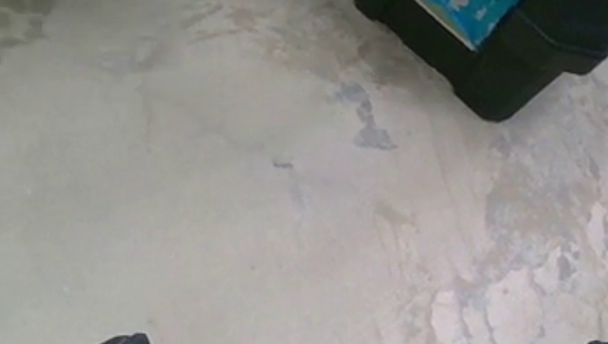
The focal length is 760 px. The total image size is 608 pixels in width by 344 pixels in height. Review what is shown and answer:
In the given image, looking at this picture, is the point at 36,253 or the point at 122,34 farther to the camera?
the point at 122,34

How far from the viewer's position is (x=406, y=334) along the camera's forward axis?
452 millimetres

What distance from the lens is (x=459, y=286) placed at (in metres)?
0.49

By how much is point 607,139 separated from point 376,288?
29.6 centimetres

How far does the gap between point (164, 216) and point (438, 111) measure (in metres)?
0.23

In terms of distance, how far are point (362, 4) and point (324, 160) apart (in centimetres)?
15.0

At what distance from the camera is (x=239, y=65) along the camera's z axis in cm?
51.4

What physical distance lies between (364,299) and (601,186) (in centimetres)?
26.2

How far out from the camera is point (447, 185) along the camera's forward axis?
532 mm

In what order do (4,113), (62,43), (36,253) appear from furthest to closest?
(62,43)
(4,113)
(36,253)

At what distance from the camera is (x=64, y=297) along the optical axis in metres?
0.39

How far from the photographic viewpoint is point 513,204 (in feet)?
1.79

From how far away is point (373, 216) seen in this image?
492 millimetres

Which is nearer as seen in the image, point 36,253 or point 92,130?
point 36,253

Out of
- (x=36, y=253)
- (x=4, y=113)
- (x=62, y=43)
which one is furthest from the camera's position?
(x=62, y=43)

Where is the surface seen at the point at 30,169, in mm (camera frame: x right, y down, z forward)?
(-141, 0, 420)

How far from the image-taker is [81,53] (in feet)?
1.55

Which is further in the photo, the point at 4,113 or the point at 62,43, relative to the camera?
the point at 62,43

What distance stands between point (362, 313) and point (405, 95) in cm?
18.5

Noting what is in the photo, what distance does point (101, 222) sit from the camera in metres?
0.42

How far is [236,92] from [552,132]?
270 mm

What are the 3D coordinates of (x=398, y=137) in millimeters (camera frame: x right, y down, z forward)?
(68, -24, 538)

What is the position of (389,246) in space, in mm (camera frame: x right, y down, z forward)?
(56, 48, 483)
